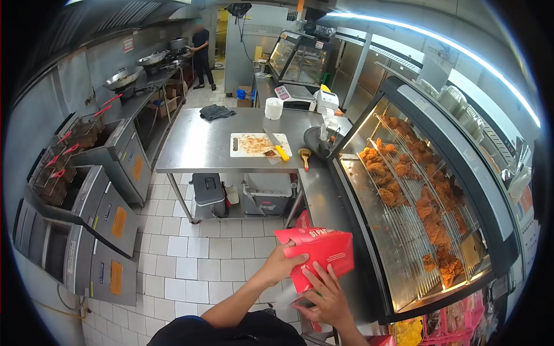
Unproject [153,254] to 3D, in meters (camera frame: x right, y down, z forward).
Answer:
(-0.993, 0.627, 1.114)

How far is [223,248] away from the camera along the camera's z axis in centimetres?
131.9

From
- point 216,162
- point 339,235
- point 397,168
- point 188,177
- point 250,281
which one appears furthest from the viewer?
point 188,177

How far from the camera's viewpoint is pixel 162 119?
174.0cm

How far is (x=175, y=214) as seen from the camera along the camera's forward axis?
4.569 feet

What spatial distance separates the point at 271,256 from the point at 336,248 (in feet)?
0.579

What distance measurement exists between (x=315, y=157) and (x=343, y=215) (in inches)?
14.93

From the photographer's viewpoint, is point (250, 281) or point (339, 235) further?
point (339, 235)

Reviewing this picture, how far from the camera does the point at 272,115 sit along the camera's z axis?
1.190 m

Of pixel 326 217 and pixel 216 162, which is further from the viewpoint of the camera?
pixel 216 162

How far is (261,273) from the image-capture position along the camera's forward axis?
1.051 ft

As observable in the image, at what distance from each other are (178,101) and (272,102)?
1.855 meters

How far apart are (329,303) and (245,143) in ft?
2.970

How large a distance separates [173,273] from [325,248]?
1.263 metres

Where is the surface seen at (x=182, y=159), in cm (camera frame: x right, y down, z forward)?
(-49.7, -10.5, 87.8)

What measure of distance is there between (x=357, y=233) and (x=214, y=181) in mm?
994

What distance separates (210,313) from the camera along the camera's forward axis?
0.306 m

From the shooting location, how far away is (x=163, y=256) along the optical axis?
1.138 meters

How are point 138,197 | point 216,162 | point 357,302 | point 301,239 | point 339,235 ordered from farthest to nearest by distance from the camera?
point 138,197, point 216,162, point 357,302, point 339,235, point 301,239

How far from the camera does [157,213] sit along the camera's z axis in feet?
4.426

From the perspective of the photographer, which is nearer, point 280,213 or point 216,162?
point 216,162

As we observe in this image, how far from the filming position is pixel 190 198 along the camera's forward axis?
1.425 m

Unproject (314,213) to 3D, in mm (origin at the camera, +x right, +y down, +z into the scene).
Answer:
(186, 158, 788)
